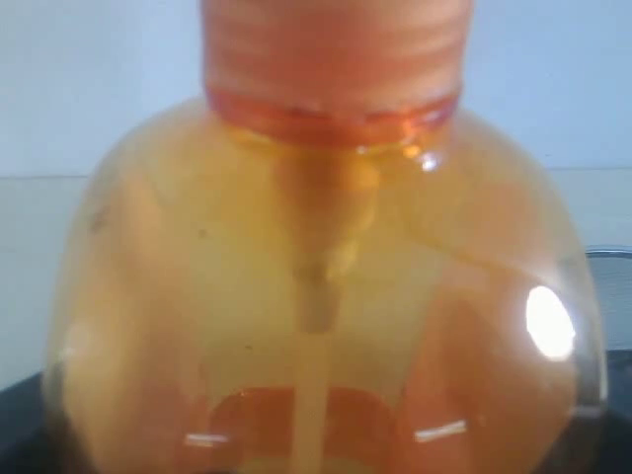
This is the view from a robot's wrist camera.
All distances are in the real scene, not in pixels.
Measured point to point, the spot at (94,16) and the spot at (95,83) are 5.4 cm apart.
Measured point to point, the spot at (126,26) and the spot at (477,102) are 28.6 cm apart.
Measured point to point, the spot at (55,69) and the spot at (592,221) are 46.0 cm apart.
